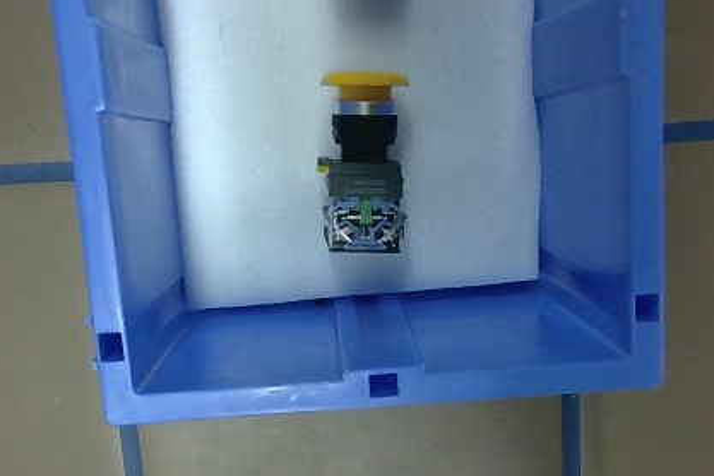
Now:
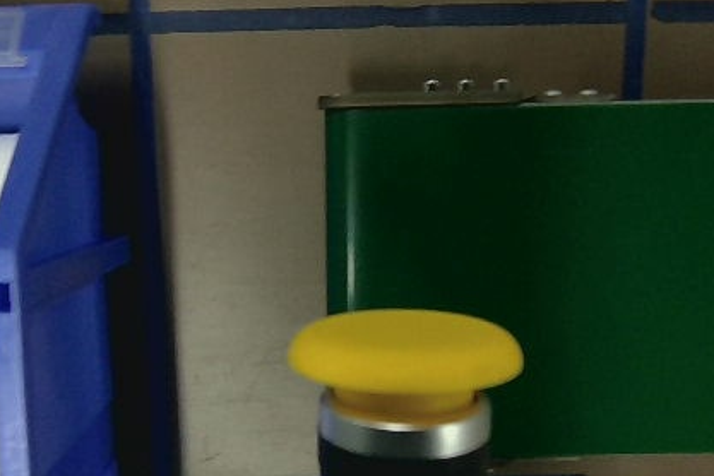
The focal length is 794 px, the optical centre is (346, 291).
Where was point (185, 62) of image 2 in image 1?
out of view
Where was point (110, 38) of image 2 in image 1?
out of view
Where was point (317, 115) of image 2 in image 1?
out of view
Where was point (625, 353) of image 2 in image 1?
out of view
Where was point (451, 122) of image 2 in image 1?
out of view
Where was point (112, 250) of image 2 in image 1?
out of view
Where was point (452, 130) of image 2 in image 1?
out of view
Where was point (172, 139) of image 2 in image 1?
out of view
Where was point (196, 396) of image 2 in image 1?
hidden
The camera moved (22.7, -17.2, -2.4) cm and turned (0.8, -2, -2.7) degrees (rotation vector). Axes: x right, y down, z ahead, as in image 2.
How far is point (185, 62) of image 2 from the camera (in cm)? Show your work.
In image 1: out of view, so can't triangulate
Depth: about 38.7 cm
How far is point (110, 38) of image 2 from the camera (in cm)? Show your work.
In image 1: out of view, so can't triangulate
Depth: about 38.5 cm
